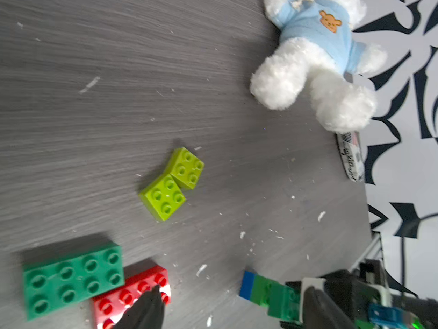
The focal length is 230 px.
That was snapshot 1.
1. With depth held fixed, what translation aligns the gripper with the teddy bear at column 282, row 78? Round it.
7 cm right; 5 cm up.
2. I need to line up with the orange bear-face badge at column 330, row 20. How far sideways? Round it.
16 cm right.
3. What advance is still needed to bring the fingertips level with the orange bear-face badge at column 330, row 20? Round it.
36 cm.
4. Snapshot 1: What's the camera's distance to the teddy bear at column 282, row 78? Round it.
30 cm.
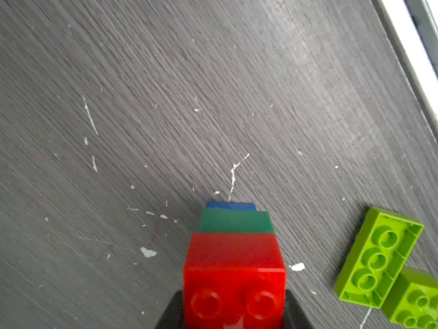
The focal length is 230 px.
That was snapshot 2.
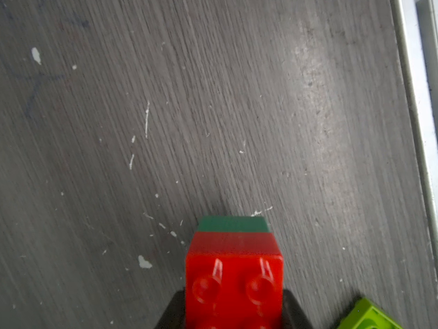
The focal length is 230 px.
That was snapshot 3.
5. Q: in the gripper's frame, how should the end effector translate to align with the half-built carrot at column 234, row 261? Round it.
0 cm right; 3 cm up.
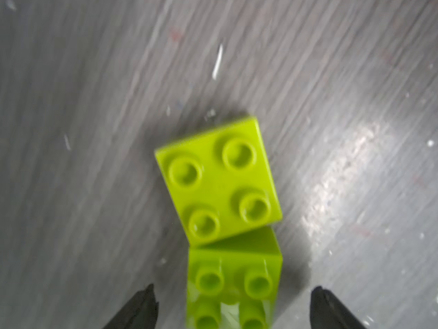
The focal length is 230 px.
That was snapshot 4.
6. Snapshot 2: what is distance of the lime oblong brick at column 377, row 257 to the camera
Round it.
16 cm.
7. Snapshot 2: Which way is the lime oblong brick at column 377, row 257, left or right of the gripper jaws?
Right.
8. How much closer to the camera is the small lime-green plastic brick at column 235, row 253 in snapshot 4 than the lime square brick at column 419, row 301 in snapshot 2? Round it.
8 cm.
